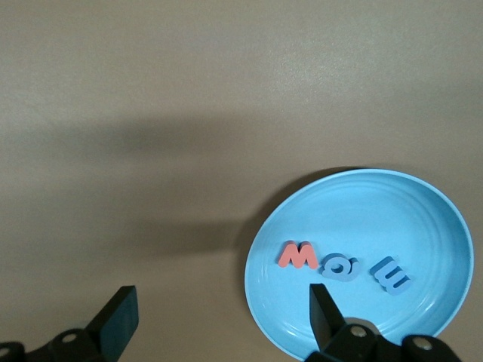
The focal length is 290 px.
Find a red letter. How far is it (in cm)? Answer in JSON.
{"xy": [290, 254], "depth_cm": 25.8}
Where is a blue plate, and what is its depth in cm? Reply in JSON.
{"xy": [367, 215], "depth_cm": 25.5}
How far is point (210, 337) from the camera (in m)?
0.29
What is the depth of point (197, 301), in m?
0.28
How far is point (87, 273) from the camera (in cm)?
27.6
